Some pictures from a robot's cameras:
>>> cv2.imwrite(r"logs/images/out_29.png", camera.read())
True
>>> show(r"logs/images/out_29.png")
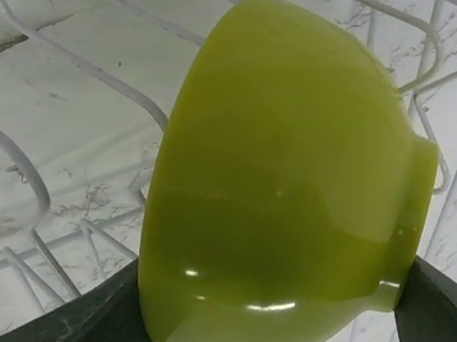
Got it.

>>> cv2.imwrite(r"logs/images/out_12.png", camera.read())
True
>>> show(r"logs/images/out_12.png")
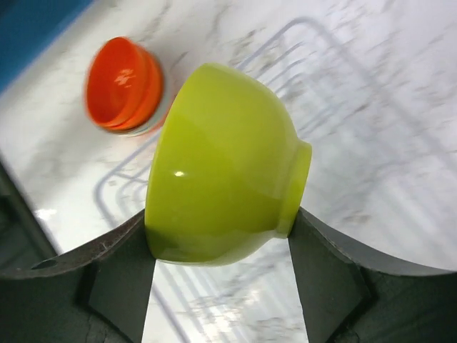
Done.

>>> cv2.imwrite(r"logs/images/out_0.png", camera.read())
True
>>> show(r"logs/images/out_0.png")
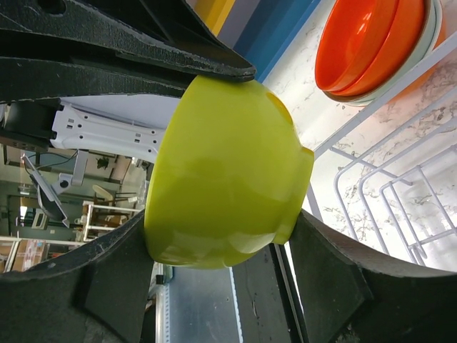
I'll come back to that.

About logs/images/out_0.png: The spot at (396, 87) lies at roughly 0.19m from the camera.
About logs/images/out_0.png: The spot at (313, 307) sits 0.10m from the camera.
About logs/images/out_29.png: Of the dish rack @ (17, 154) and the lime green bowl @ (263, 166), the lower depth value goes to the lime green bowl.
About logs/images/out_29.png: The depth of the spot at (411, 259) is 0.12m.
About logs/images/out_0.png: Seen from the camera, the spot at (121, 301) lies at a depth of 0.09m.
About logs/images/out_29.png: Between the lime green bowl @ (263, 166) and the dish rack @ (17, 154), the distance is 0.14m.
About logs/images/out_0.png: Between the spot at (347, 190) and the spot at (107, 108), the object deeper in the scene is the spot at (107, 108).
